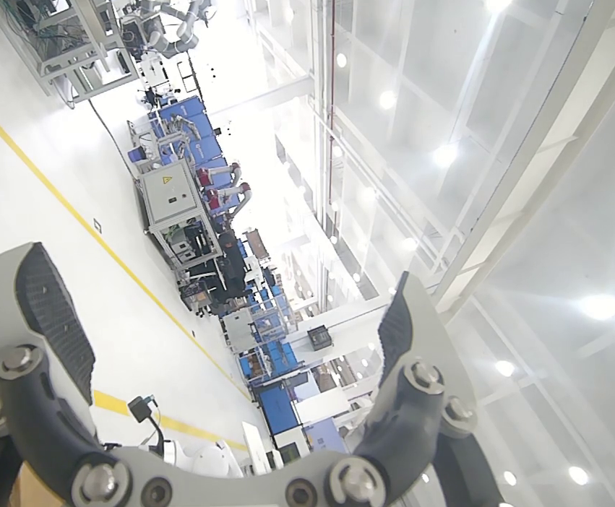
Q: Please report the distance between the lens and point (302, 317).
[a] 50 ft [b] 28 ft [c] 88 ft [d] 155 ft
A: b
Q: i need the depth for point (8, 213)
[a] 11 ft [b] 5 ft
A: b
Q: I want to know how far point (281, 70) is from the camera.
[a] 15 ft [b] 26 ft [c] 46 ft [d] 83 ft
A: b
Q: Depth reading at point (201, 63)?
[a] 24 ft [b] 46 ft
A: a
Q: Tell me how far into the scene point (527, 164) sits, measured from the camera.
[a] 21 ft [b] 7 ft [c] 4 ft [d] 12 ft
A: d
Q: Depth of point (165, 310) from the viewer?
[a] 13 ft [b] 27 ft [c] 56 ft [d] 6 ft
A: a
